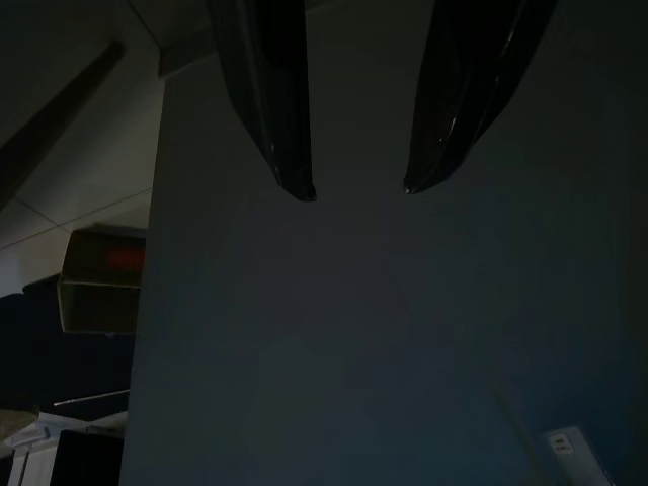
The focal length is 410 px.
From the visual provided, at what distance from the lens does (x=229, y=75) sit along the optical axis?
0.067 m

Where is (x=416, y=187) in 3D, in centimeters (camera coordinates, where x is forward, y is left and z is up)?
(9.9, -2.2, 1.2)

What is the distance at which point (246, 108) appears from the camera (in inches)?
2.76

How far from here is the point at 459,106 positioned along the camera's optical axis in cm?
7.2

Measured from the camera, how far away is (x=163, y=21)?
2.570 ft

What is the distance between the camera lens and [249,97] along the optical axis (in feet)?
0.221

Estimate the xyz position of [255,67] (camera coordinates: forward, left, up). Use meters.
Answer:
(0.063, 0.010, 0.026)

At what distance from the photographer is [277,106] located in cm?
6.8

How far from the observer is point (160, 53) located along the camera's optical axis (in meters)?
0.804

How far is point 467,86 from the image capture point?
0.225ft

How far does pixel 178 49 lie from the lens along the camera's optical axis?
79.3 centimetres

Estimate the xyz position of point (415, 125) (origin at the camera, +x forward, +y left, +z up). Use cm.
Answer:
(9.4, -2.1, 2.6)
